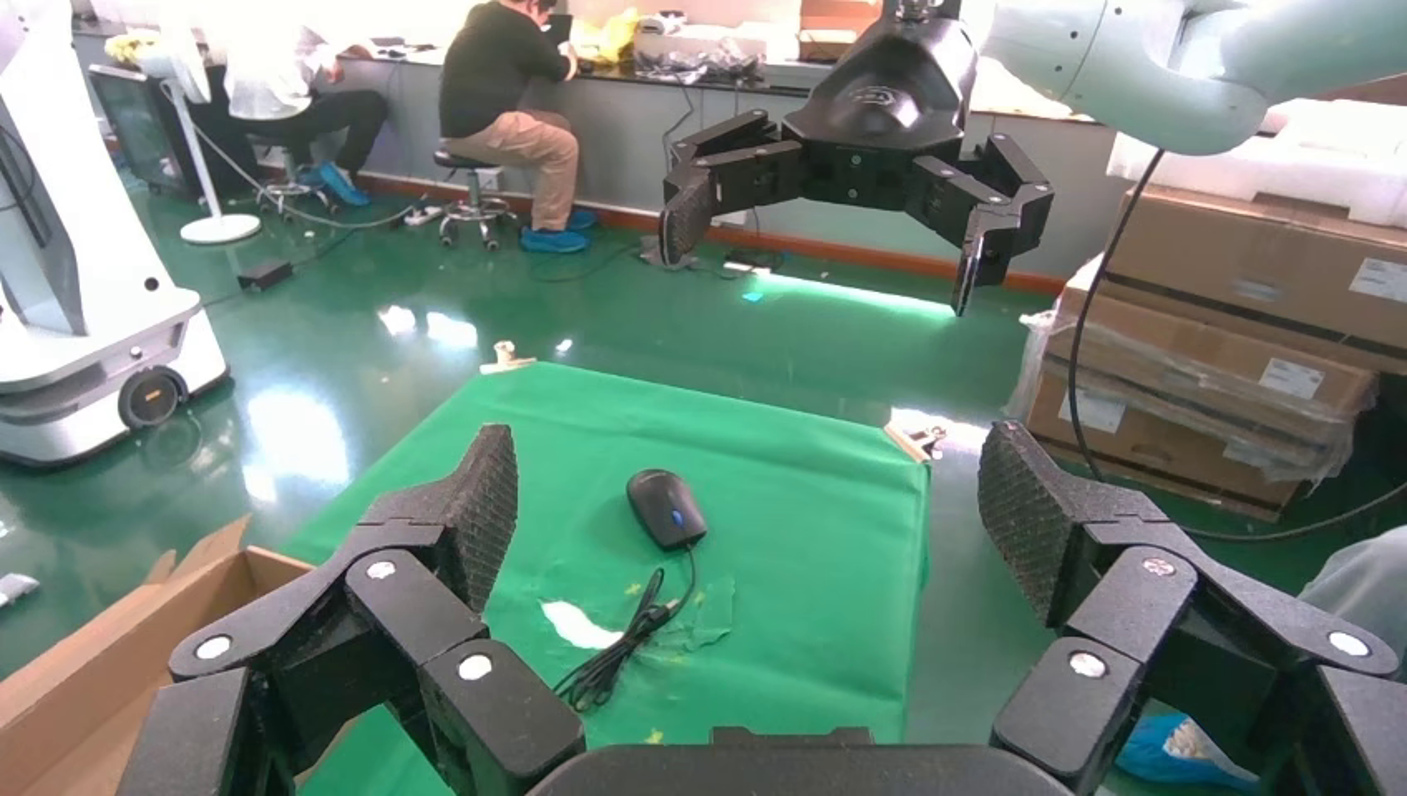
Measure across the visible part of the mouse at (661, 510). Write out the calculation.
Real size: about 5.9 cm
Opposite edges: (641, 521), (693, 495)
Size in the image = sqrt((693 - 641)^2 + (521 - 495)^2) = 58 px
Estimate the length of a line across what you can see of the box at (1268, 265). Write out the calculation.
Real size: about 28.8 cm
Opposite edges: (1252, 336), (1283, 205)
Size in the image = sqrt((1283 - 1252)^2 + (336 - 205)^2) = 135 px
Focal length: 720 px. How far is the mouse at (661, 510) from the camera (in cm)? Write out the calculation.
Depth = focal length * real size / size in the image = 720 * 5.9 / 58 = 73.2 cm
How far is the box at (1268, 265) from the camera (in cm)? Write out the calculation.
Depth = focal length * real size / size in the image = 720 * 28.8 / 135 = 153.6 cm
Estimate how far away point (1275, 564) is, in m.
1.757
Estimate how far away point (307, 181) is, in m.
3.856
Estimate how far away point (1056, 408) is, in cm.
199.4
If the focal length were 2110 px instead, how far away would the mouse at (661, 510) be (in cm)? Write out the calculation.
Depth = focal length * real size / size in the image = 2110 * 5.9 / 58 = 214.6 cm
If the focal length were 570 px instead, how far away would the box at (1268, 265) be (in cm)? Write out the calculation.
Depth = focal length * real size / size in the image = 570 * 28.8 / 135 = 121.6 cm
